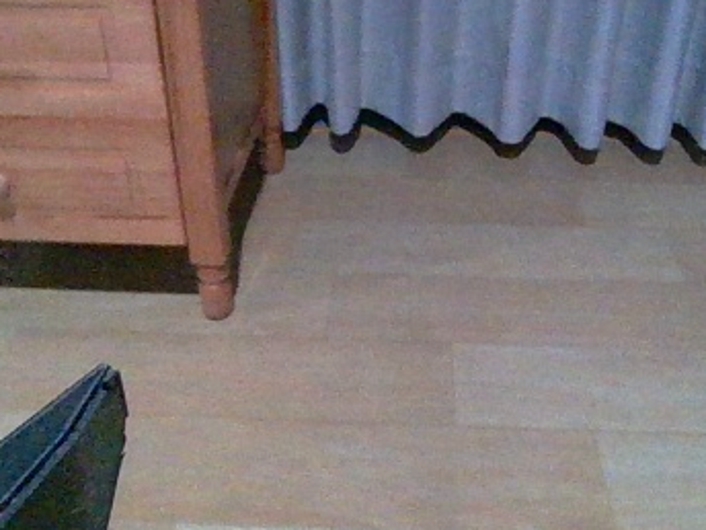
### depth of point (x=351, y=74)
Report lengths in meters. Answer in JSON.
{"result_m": 1.233}

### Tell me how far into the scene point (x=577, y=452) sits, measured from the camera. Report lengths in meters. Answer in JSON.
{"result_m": 0.785}

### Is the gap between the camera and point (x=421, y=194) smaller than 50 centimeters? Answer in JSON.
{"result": false}

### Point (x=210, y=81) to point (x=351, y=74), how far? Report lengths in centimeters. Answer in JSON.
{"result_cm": 45.2}

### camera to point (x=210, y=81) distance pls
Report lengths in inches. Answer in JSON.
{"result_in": 32.2}

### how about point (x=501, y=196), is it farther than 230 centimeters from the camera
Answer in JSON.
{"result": false}

